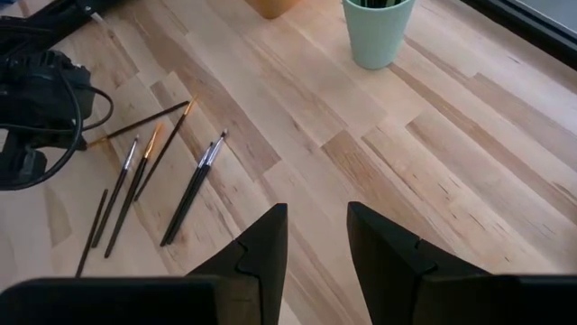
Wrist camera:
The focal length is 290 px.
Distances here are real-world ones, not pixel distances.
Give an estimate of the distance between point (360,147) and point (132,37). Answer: Best guess: 0.421 m.
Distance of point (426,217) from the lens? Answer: Somewhere near 0.302 m.
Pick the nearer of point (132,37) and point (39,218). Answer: Point (39,218), by the look of it.
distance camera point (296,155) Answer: Close to 0.354 m.
